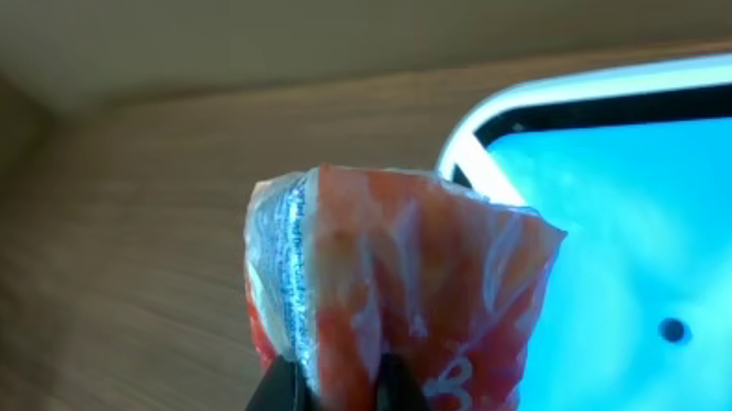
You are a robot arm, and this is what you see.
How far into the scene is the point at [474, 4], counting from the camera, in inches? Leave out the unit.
10.8
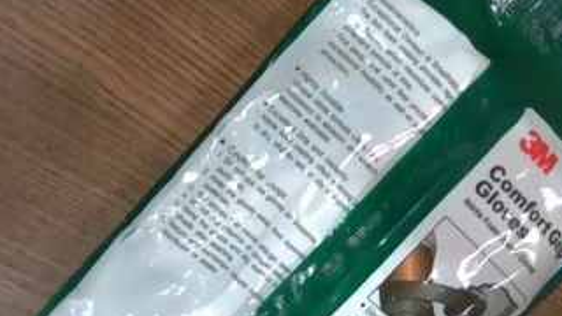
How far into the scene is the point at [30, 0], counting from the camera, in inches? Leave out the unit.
7.8
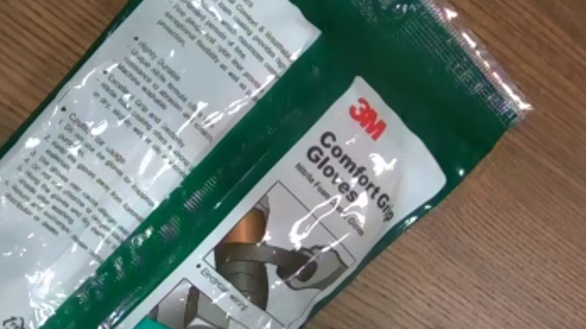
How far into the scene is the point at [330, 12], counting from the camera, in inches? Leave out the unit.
8.0
